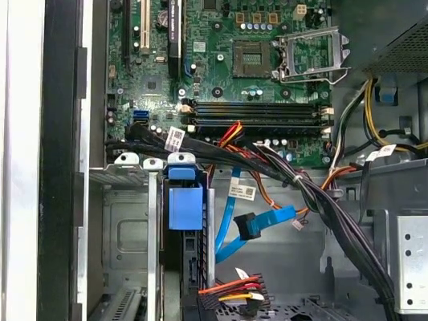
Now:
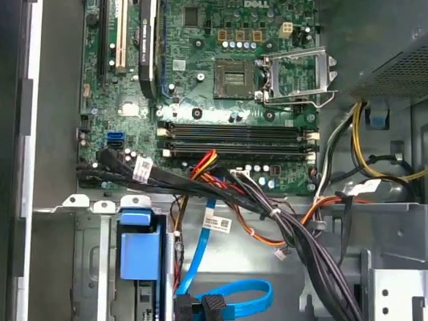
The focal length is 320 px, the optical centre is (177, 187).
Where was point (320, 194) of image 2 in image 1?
[335, 166]
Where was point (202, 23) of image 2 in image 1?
[220, 7]
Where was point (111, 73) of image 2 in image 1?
[134, 55]
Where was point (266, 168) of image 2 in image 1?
[284, 141]
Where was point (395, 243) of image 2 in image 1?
[412, 198]
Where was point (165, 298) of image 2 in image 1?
[208, 248]
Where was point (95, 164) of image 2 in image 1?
[123, 140]
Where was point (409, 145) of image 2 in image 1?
[416, 120]
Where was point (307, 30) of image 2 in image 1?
[320, 11]
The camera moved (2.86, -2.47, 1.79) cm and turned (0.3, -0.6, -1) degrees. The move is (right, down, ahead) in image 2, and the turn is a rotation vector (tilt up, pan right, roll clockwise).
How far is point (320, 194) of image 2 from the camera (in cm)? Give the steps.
Same point in image 1: (335, 166)
Lens distortion: small
With the camera's turn undone = (335, 166) rotated by (-0.3, 0.6, 1) degrees = (339, 170)
Parallax in y = 170 - 194 = -24 px
Pixels from centre = 170 - 187 = -17 px
Depth = (focal length · move down - pixels from centre · move ahead) / parallax = (320 · (-2.47) - (-17) · 1.79) / (-24) = (-790.4 - (-30.43)) / (-24) = -759.97 / (-24) = 31.7 cm
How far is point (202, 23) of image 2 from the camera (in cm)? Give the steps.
Same point in image 1: (220, 7)
Lens distortion: small
With the camera's turn undone = (220, 7) rotated by (-0.3, 0.6, 1) degrees = (226, 10)
Parallax in x = 226 - 202 = 24 px
Pixels from centre = 226 - 177 = 49 px
Depth = (focal length · move right - pixels from centre · move ahead) / parallax = (320 · 2.86 - 49 · 1.79) / 24 = (915.2 - 87.71) / 24 = 827.49 / 24 = 34.5 cm
